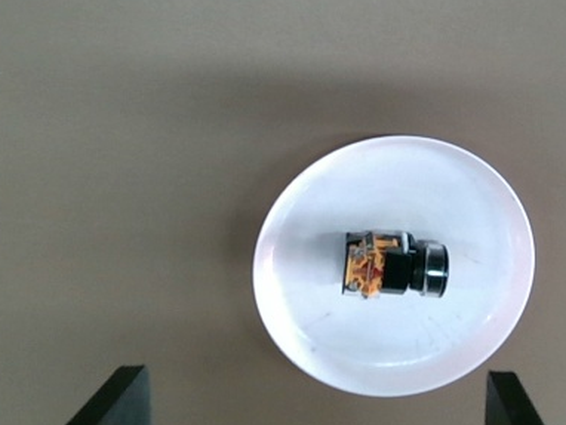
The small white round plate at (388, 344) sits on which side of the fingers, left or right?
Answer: Right
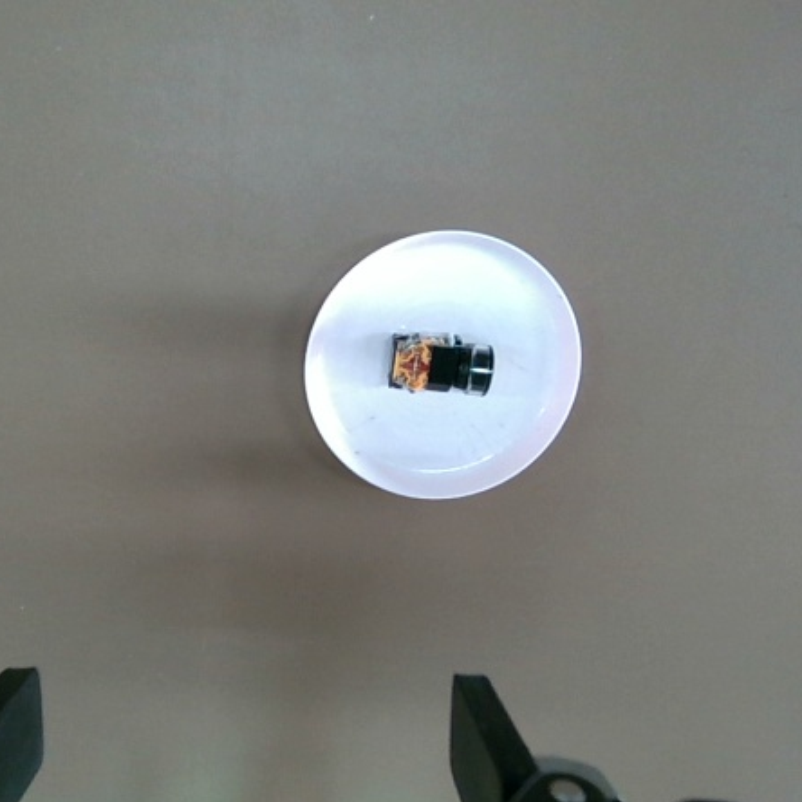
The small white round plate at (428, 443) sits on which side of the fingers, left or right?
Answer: Right
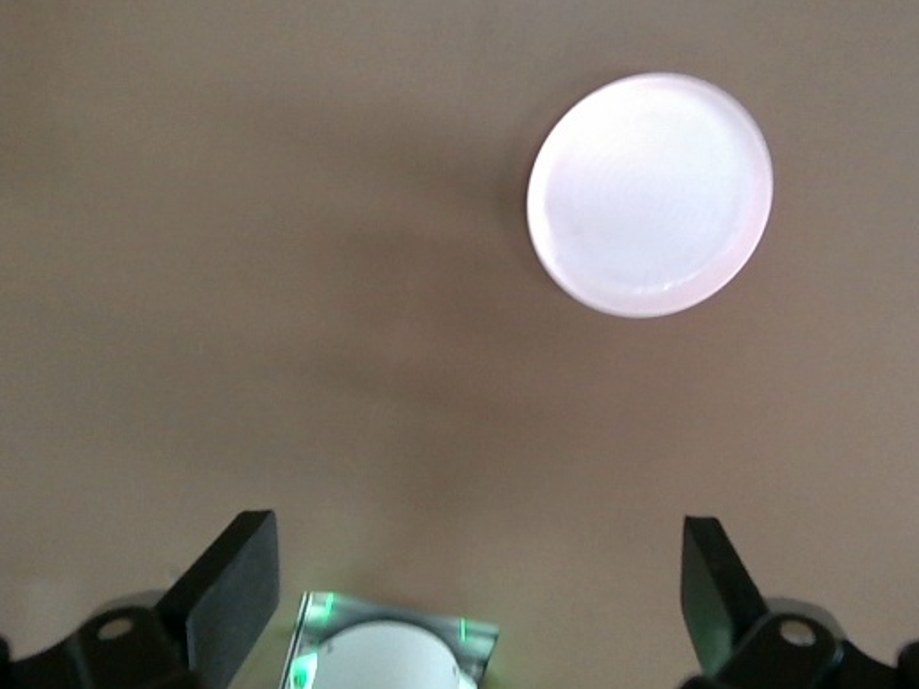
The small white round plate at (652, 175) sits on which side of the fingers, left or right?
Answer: Right
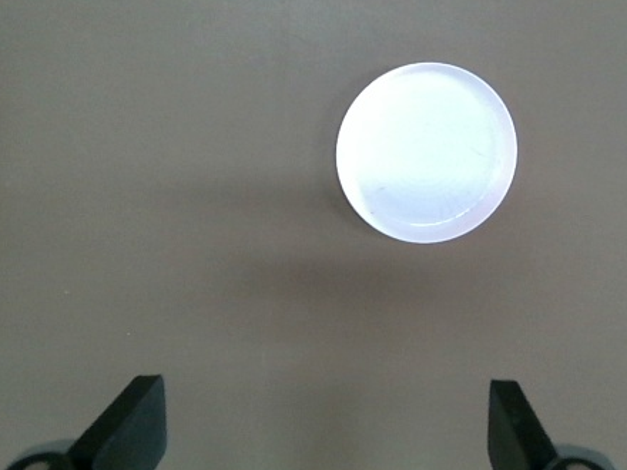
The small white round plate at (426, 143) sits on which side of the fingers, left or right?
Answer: Right
